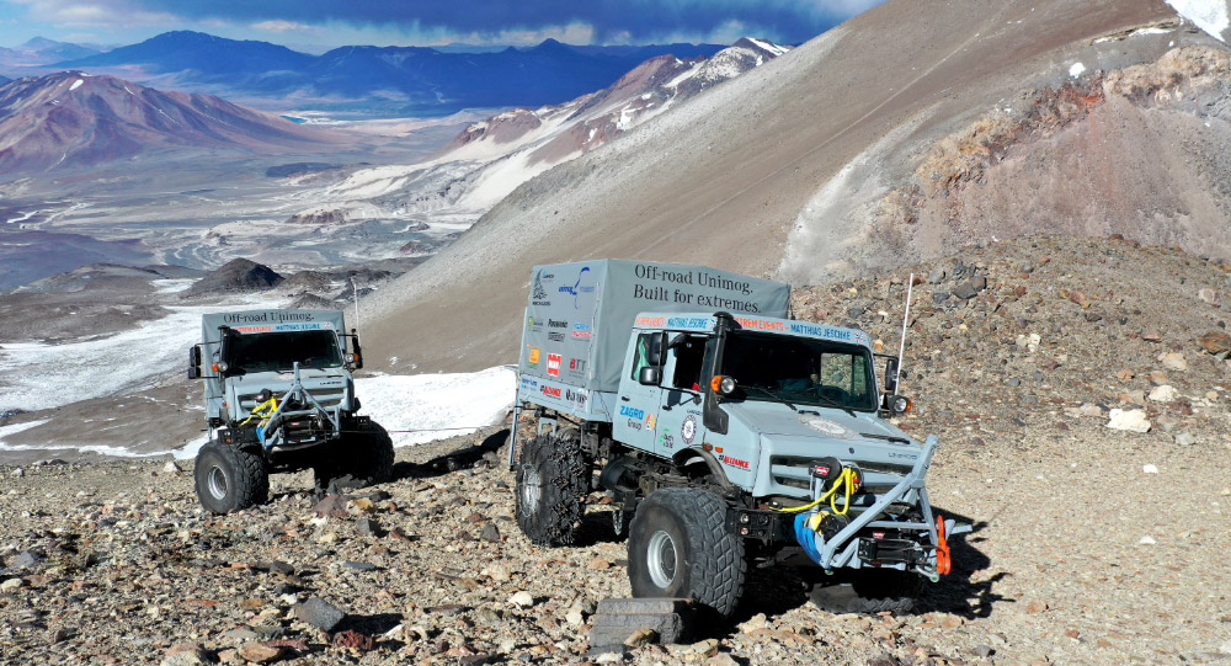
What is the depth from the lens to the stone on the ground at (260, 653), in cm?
666.2
